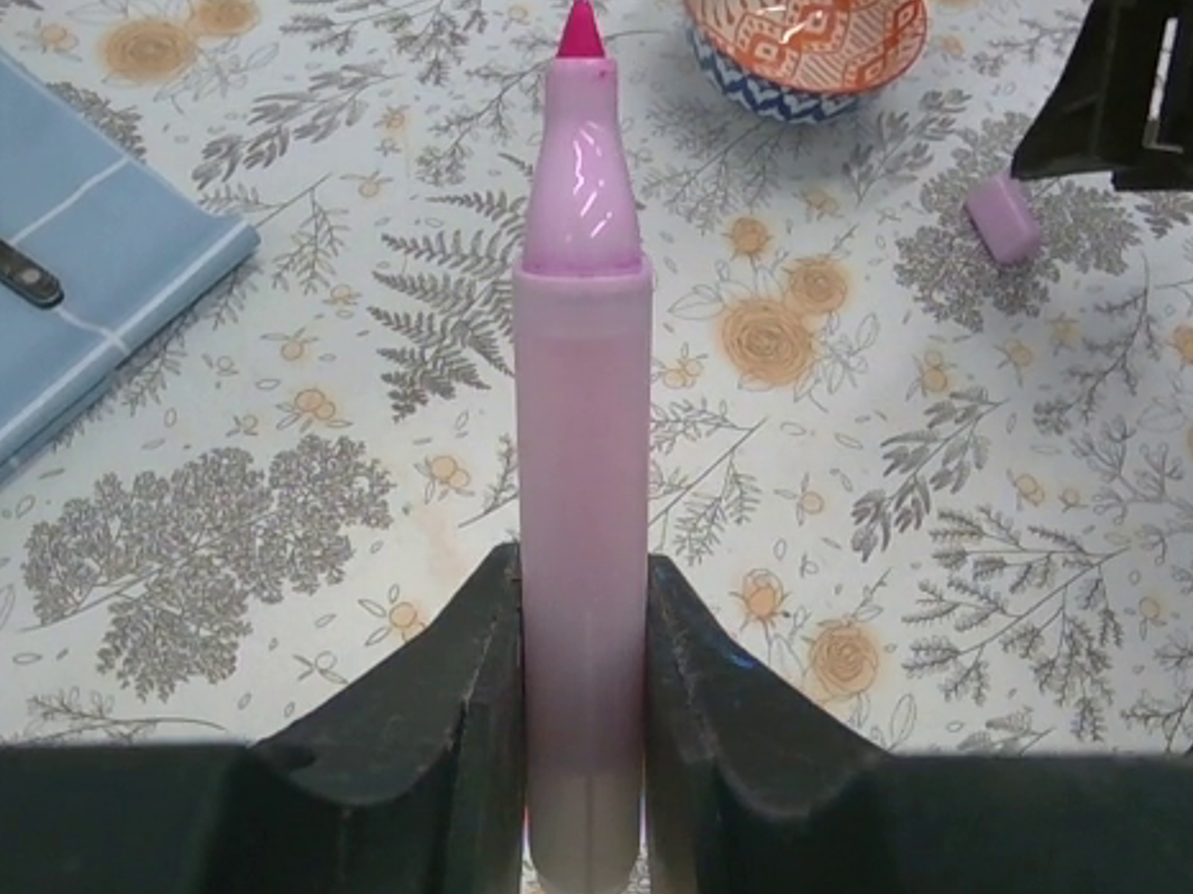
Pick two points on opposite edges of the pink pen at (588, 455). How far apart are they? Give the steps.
Actual span: about 1.4 cm
Opposite edges: (518, 455), (648, 455)
Span in pixels = 648 - 518 = 130 px
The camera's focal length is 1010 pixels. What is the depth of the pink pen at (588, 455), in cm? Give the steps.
Depth = focal length * actual span / span in pixels = 1010 * 1.4 / 130 = 10.9 cm
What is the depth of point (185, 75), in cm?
45.7
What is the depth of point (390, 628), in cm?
36.3
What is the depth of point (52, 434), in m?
0.37
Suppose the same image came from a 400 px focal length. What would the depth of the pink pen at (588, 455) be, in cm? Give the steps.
Depth = focal length * actual span / span in pixels = 400 * 1.4 / 130 = 4.3 cm
